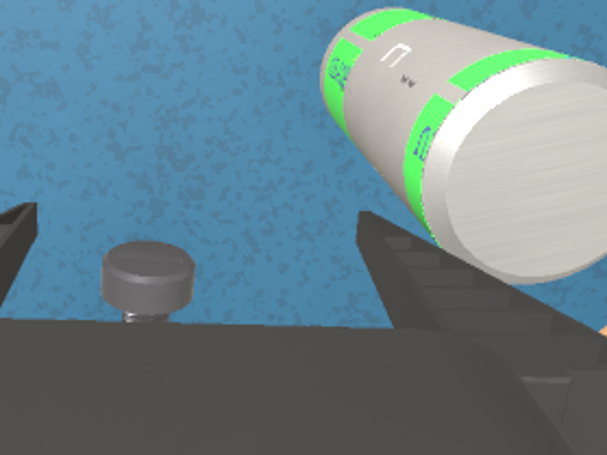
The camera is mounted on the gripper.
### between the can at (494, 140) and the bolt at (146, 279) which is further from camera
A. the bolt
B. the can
A

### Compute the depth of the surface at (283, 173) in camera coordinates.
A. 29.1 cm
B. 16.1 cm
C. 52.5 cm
A

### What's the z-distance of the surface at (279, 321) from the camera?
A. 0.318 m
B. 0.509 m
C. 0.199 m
A

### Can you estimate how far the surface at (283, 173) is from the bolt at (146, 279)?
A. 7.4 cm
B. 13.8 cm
A

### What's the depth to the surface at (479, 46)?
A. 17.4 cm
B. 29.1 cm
A

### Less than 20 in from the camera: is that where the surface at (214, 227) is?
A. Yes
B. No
A

